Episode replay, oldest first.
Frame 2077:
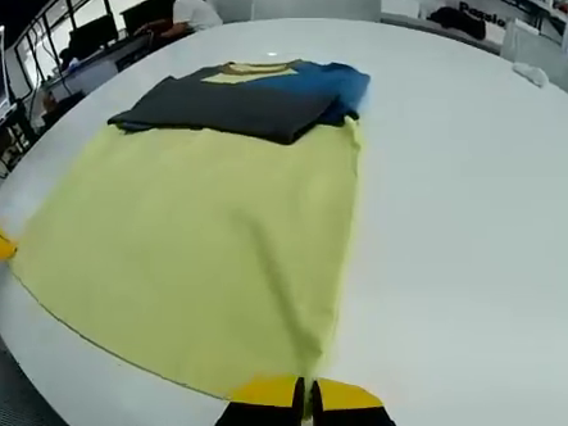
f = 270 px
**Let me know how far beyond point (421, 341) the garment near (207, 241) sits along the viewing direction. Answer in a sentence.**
It's 5.6 cm farther away.

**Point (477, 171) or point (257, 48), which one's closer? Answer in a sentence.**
The closer one is point (477, 171).

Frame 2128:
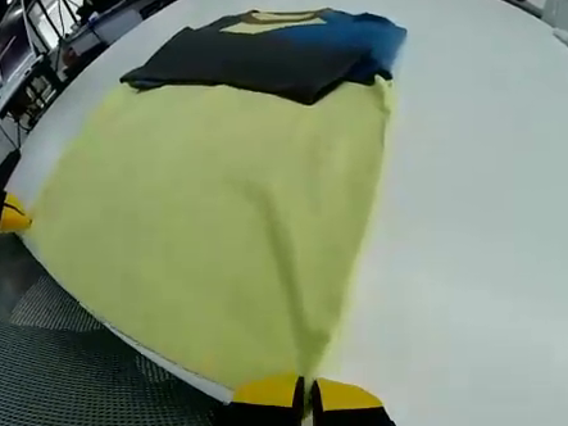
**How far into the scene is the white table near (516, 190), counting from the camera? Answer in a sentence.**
Its depth is about 13.3 cm.

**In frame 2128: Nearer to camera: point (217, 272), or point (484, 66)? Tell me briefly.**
Should be point (217, 272).

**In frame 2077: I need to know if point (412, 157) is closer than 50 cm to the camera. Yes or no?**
yes

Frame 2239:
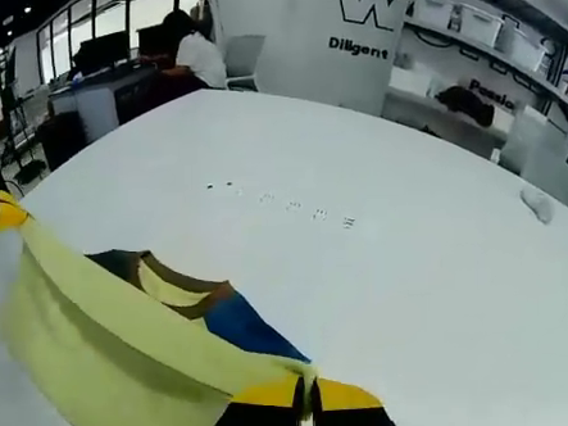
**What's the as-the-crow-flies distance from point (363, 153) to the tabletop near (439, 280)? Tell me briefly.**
About 35.0 cm.

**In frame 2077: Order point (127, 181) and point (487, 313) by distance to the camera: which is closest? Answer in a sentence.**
Point (487, 313) is nearer the lens.

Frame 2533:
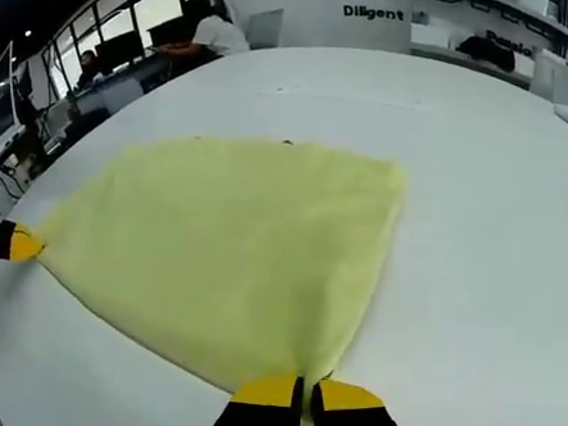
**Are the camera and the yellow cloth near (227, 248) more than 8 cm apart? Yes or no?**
yes

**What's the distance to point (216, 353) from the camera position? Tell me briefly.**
Approximately 11.9 cm.

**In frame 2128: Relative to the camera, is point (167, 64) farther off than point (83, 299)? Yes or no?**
yes

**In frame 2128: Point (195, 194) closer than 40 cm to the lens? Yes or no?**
yes

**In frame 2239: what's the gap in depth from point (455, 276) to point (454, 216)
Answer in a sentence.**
I'd say 11.3 cm.

